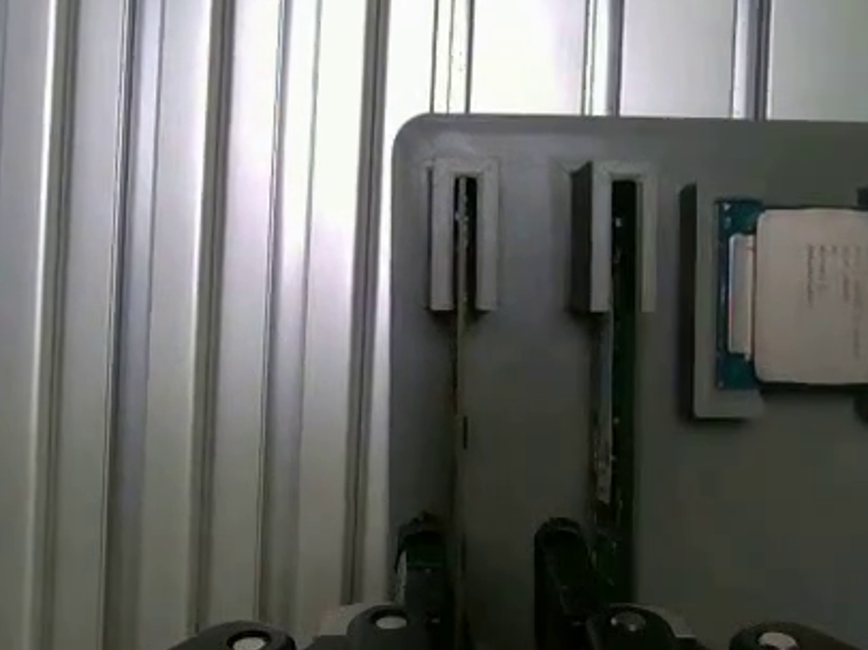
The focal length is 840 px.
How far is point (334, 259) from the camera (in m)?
0.217
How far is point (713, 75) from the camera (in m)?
0.219
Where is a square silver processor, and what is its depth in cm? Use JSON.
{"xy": [830, 300], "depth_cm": 20.0}
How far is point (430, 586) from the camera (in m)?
0.122
